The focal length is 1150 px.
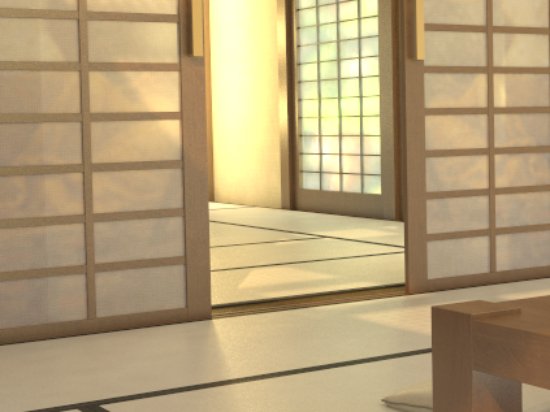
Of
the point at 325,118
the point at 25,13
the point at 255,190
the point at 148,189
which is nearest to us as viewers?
the point at 25,13

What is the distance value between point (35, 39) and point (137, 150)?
537 mm

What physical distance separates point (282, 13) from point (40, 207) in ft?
19.3

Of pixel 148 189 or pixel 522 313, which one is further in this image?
pixel 148 189

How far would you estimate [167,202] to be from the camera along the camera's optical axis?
4.31 m

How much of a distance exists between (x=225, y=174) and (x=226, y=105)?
646mm

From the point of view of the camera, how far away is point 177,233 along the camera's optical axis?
14.2ft

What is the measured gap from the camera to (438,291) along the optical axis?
16.0ft

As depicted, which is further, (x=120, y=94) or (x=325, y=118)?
(x=325, y=118)

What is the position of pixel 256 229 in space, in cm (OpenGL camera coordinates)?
(-12, -16, -799)

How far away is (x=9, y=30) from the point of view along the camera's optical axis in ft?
13.1

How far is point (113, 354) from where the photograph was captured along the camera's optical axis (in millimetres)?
3755

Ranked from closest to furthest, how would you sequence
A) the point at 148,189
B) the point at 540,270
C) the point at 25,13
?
the point at 25,13, the point at 148,189, the point at 540,270

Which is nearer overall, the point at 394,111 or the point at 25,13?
the point at 25,13

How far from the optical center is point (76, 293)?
4.16 meters

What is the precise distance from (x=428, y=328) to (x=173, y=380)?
42.8 inches

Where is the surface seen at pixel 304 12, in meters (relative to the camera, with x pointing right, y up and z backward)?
(0.25, 1.60, -9.50)

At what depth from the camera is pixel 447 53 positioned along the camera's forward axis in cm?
494

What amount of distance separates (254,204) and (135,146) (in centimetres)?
617

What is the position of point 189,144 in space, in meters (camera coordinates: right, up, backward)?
(-0.32, 0.23, -4.34)

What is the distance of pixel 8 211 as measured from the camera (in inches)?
158

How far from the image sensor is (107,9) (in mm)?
4156

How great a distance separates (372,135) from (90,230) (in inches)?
190
